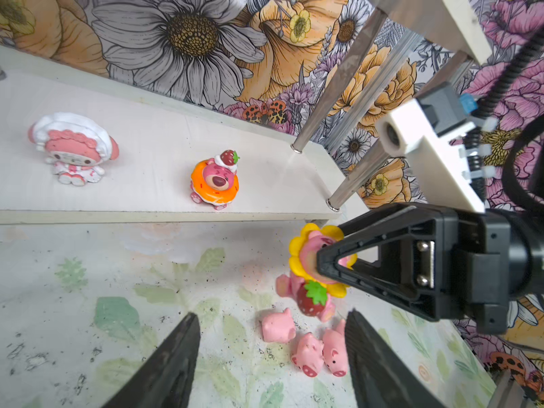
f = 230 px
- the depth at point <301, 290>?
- Around 7 in.
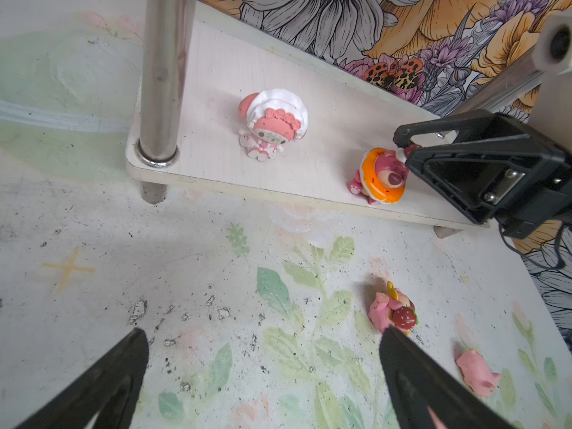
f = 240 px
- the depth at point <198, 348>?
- Around 8 in.
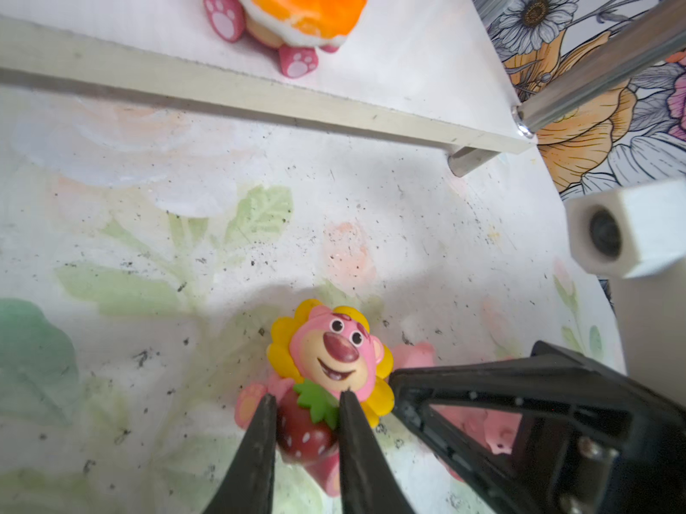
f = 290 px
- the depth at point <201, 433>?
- Around 5 in.
